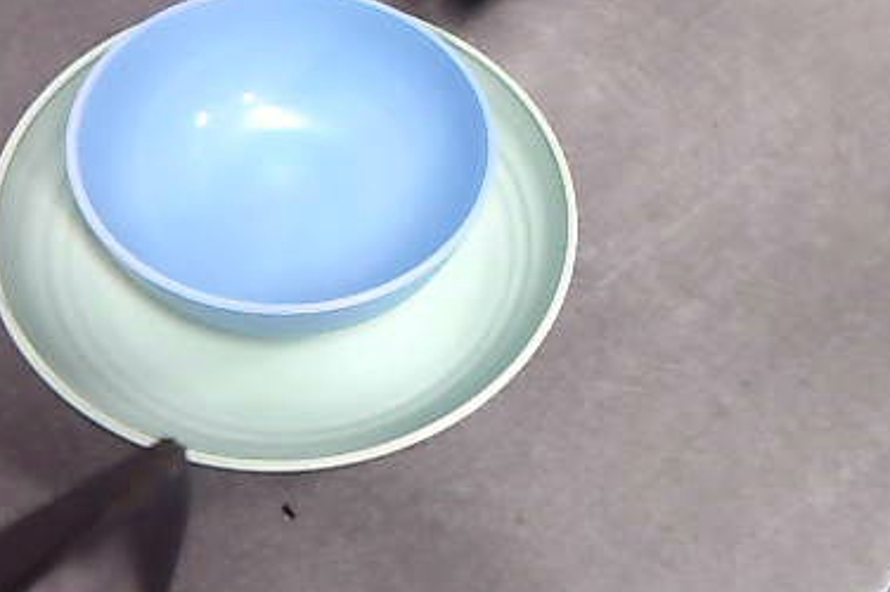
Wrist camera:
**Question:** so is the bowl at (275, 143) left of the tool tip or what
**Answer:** yes

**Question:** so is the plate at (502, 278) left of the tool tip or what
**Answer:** yes

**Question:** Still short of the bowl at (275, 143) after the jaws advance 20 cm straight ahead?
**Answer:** yes

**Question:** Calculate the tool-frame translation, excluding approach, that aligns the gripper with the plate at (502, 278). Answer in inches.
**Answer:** 0.9 to the left and 3.4 down

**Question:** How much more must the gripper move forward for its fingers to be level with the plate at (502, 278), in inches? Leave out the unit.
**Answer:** 9.5

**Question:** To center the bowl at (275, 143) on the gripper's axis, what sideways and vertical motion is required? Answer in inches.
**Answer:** 4.2 to the left and 1.8 down

